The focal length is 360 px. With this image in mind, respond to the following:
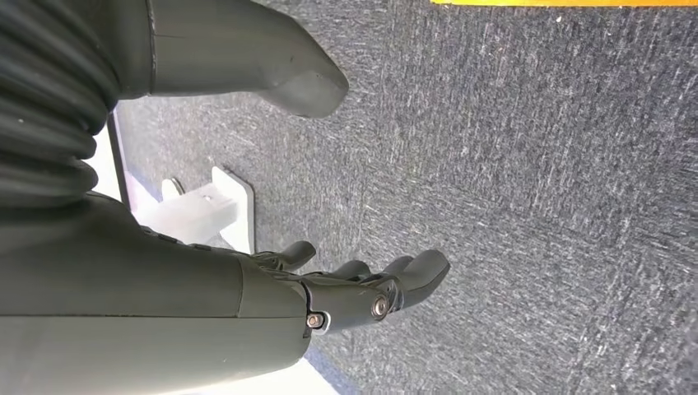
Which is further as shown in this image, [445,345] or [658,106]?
[445,345]

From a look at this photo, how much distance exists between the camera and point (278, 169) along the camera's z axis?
3.627 feet

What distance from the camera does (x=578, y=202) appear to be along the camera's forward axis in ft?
1.69

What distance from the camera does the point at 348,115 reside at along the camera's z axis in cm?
82.4

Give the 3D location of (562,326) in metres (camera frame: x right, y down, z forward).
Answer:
(0.351, 0.203, 0.575)

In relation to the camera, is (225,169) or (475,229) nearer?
(475,229)

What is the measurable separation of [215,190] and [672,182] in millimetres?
1299

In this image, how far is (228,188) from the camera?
1337 mm

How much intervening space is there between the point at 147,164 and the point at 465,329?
7.360ft

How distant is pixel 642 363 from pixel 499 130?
0.40 metres

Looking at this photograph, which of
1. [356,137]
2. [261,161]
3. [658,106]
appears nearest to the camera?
[658,106]

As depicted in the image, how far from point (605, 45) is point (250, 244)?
118.7 centimetres

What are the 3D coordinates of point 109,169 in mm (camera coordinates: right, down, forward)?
(-1825, -254, 2695)

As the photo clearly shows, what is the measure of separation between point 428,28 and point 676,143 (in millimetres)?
399

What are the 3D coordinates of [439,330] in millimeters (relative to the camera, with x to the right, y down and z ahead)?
(199, 280, 772)

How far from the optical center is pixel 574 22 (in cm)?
46.5

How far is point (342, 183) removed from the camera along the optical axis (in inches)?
35.33

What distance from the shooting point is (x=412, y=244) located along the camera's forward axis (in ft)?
2.53

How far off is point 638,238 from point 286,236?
91.4 centimetres

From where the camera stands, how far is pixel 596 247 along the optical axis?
1.676 feet

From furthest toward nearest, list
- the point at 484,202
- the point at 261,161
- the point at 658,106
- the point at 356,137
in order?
1. the point at 261,161
2. the point at 356,137
3. the point at 484,202
4. the point at 658,106

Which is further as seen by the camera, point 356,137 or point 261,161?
point 261,161

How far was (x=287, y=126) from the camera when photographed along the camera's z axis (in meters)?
1.02
